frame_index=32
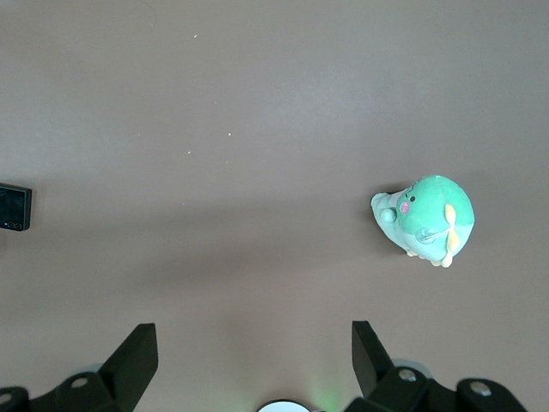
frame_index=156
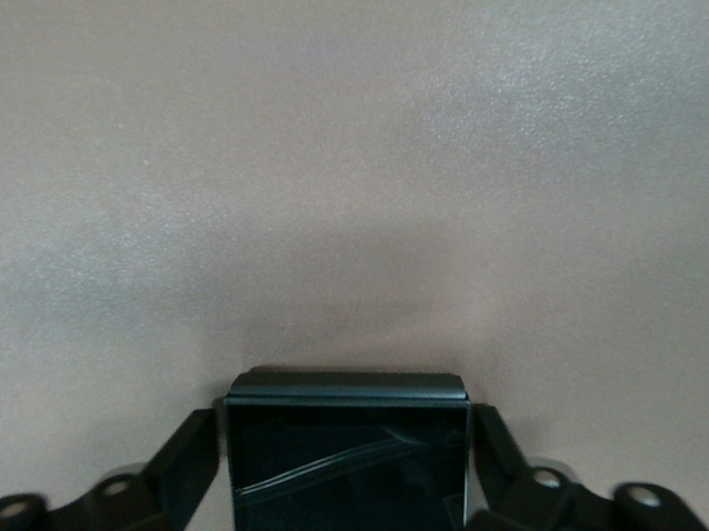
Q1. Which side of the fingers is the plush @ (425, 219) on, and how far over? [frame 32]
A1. Right: 9 inches.

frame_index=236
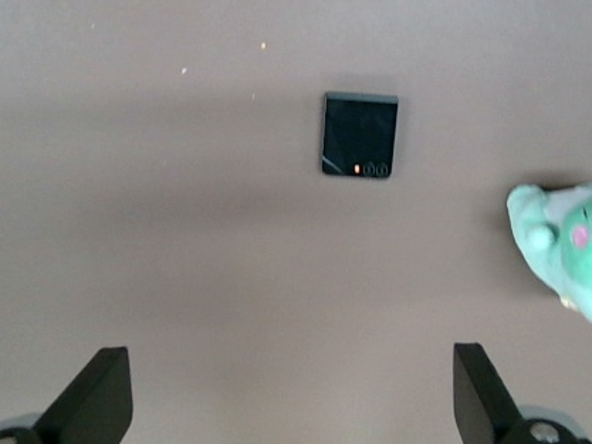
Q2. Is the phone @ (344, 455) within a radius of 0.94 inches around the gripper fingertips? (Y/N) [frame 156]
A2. N.

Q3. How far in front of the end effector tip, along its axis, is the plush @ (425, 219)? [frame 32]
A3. 12 inches.

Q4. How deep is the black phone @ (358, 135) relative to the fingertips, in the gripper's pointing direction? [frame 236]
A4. 15 inches.

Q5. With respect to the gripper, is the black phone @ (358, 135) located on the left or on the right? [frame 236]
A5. Right.

